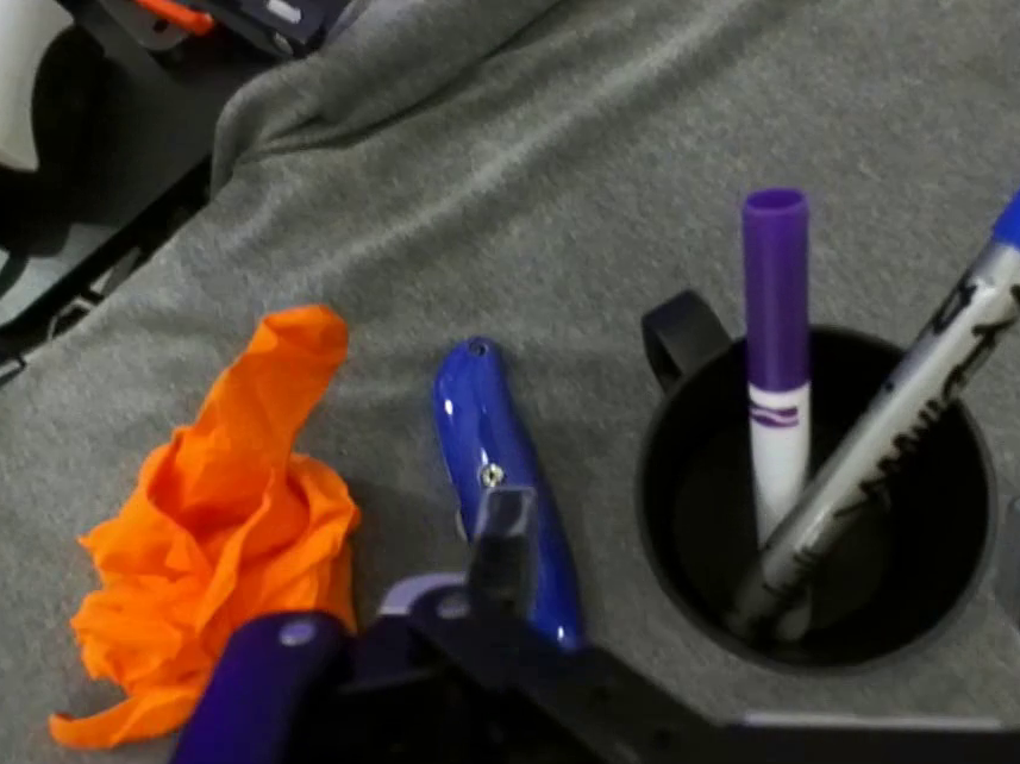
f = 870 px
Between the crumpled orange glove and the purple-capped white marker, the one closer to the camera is the purple-capped white marker.
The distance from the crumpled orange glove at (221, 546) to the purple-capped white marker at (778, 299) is 8 inches.
